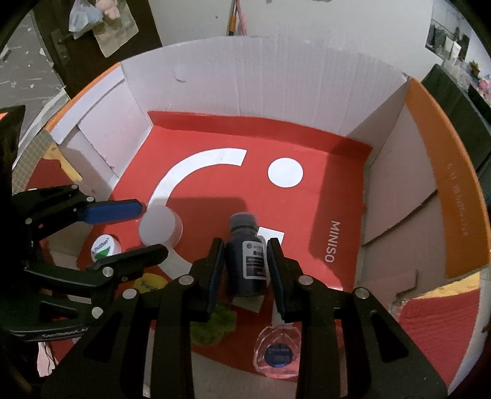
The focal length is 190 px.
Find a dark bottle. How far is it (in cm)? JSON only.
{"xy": [244, 249], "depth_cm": 10.1}
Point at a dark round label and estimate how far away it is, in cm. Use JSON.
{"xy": [278, 355], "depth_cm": 8.2}
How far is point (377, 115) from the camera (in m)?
0.115
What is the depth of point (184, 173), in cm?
18.3
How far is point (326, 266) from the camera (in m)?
0.127
